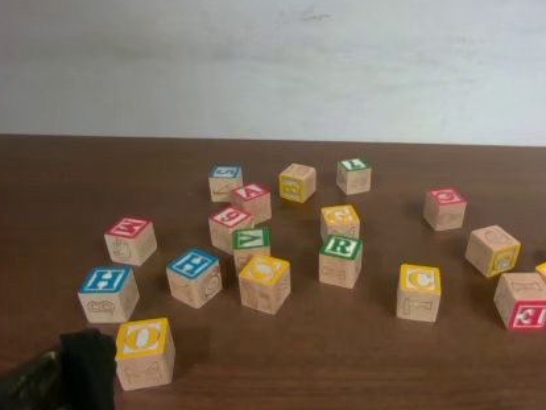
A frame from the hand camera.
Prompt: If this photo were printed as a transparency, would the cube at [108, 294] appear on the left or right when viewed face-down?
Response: Right

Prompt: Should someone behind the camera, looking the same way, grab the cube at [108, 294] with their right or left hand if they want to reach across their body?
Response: Right

